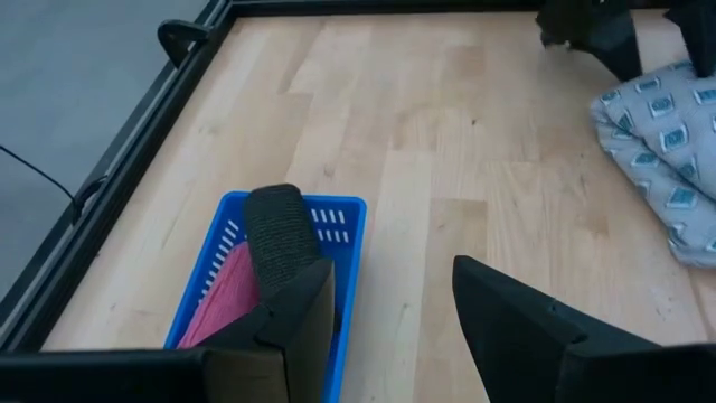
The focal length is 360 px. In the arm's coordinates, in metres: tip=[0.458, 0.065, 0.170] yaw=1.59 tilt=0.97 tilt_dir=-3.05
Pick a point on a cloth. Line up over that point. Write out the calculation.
Cloth: at (655, 115)
Where the gripper would land: (404, 376)
Error right in the image ≈ 0.202 m
Error up in the image ≈ 0.165 m
Image right, in the arm's axes = (cos(yaw), sin(yaw)) = (cos(1.59), sin(1.59)) = (-0.019, 1.000)
Image up, in the arm's axes = (-sin(yaw), cos(yaw)) = (-1.000, -0.019)
Move = error right × image right + error up × image up = 0.202 × (-0.019, 1.000) + 0.165 × (-1.000, -0.019) = (-0.169, 0.199) m
New position = tip + move = (0.458, 0.065) + (-0.169, 0.199) = (0.289, 0.264) m
Length of the move = √((-0.169)² + 0.199²) = 0.261 m
Lined up before the move (within 0.02 m)? 0.261 ≥ 0.02, so no
